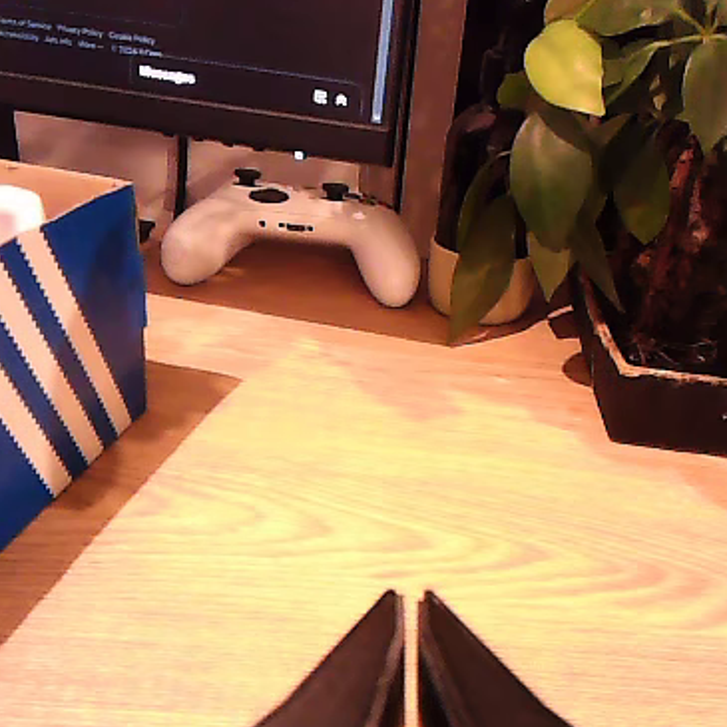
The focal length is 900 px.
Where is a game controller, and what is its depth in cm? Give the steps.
Location: (247, 212)
Edges: (174, 221), (414, 247)
Size in the image = √((414 - 174)² + (247 - 221)²) = 241 px
Physical size ≈ 14.8 cm
Distance = focal length × physical size / size in the image = 900 × 14.8 / 241 = 55.3 cm
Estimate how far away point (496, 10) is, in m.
0.50
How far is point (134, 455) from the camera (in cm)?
39.9
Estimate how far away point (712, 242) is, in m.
0.47
